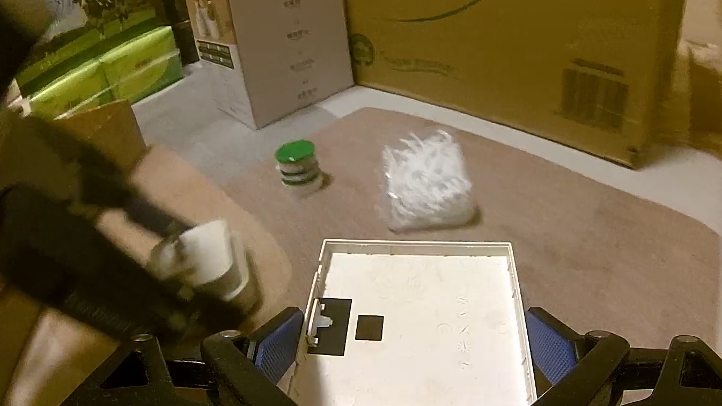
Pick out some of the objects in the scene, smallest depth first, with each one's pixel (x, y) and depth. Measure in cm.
1. bag of white strips: [428, 185]; 25.3 cm
2. green-lidded small jar: [298, 168]; 27.5 cm
3. green milk box: [140, 67]; 48.1 cm

